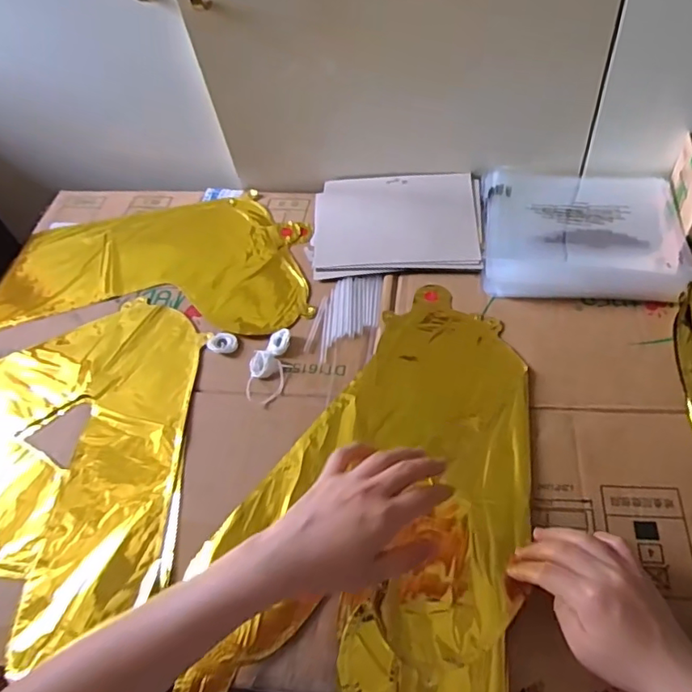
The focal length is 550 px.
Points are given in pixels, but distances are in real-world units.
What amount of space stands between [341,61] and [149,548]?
1.860ft

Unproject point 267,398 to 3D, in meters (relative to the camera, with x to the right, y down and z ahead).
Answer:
(-0.077, 0.053, 0.568)

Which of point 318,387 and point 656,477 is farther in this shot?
point 318,387

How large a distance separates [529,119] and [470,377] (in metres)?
0.366

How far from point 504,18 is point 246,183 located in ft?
1.252

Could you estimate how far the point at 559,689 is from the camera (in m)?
0.384

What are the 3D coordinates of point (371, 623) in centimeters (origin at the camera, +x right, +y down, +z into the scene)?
(2.1, 21.7, 42.7)

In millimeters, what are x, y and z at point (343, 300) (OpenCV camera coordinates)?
(-1, -51, 635)

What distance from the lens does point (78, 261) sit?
0.742m

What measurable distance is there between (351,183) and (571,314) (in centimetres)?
34.9

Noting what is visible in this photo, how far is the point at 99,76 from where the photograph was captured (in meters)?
1.156

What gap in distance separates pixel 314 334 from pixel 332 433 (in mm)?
127

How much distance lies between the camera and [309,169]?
766 millimetres

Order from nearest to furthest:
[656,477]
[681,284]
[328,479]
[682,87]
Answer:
[328,479] → [656,477] → [681,284] → [682,87]

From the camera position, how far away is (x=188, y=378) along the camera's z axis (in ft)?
1.951

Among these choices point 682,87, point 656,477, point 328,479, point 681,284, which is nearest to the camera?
point 328,479

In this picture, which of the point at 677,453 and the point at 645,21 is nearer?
the point at 677,453

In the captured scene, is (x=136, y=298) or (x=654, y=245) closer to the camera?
(x=654, y=245)

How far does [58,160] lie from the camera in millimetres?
1110

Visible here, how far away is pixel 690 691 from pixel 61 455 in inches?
22.07

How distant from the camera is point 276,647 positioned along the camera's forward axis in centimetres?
42.9

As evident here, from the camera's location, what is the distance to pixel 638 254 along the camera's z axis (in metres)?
0.601

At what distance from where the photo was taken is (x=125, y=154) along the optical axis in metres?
1.194
